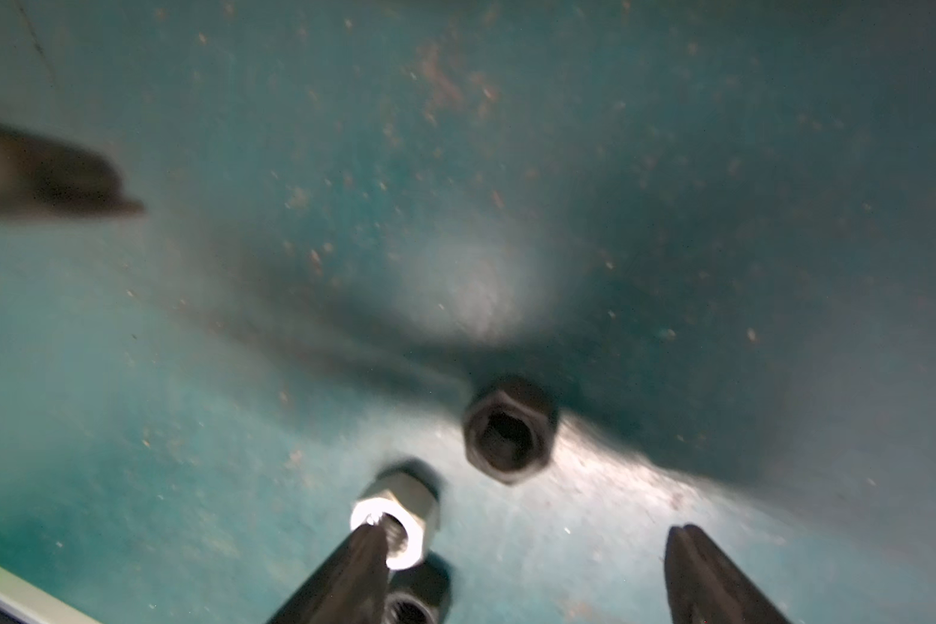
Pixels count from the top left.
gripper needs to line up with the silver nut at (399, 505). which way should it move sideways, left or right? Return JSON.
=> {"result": "left"}
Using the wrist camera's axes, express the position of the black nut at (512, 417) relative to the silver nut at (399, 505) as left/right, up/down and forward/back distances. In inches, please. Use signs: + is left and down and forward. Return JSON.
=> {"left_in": -1.4, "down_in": -1.1, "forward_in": -0.4}
